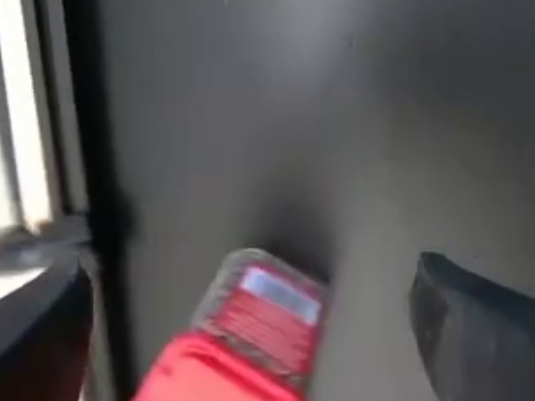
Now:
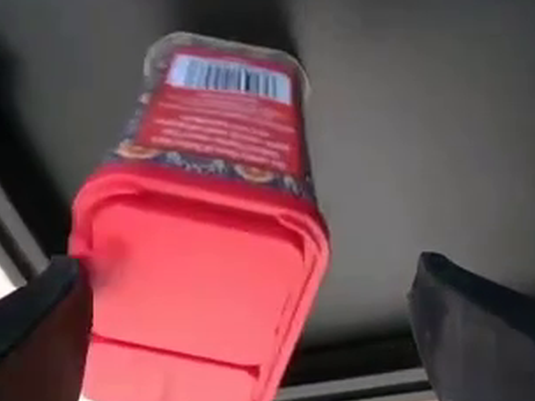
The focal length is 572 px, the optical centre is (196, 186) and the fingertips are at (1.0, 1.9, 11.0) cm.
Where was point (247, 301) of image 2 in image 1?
out of view
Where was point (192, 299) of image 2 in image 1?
out of view
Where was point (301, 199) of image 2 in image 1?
[300, 391]
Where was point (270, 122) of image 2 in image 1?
[297, 335]
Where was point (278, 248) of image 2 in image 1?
out of view
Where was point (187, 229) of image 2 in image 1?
[228, 388]
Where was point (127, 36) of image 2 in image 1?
[220, 232]
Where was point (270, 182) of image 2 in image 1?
[284, 375]
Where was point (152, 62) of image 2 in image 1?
[232, 262]
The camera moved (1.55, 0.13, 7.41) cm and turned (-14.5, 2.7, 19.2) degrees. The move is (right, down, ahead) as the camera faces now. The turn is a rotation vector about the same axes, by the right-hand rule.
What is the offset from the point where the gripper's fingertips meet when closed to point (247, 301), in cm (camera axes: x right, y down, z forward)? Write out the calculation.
Match in image 1: out of view, so can't triangulate
Estimated depth: about 10.6 cm
Right of the camera = (x - centre x) * depth / focal length = (247 - 196) * 10.6 / 572 = 0.9 cm
Down from the camera = (y - centre y) * depth / focal length = (301 - 186) * 10.6 / 572 = 2.1 cm
From the fingertips = (right, down, depth) - fingertips = (0.9, 2.1, 10.6) - (1.0, 1.9, 11.0) = (-0.1, 0.2, -0.4) cm
Between the fingers? yes
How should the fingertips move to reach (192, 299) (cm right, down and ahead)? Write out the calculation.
Match in image 1: out of view, so can't triangulate
Estimated depth: about 10.7 cm
Right of the camera = (x - centre x) * depth / focal length = (192 - 196) * 10.7 / 572 = -0.1 cm
Down from the camera = (y - centre y) * depth / focal length = (299 - 186) * 10.7 / 572 = 2.1 cm
From the fingertips = (right, down, depth) - fingertips = (-0.1, 2.1, 10.7) - (1.0, 1.9, 11.0) = (-1.1, 0.2, -0.3) cm
Between the fingers? yes
